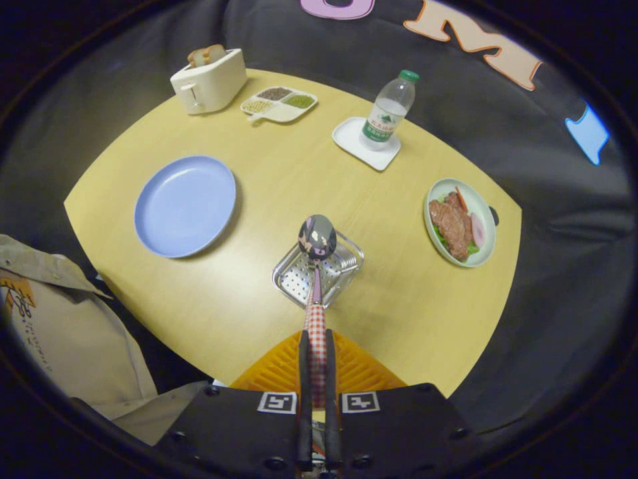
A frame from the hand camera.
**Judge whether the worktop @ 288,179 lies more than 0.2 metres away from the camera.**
Yes.

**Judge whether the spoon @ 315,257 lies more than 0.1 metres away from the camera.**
Yes.

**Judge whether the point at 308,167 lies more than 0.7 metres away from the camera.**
No.

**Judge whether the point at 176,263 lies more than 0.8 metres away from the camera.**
No.

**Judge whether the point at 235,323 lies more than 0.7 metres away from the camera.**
No.

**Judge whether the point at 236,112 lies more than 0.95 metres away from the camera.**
No.

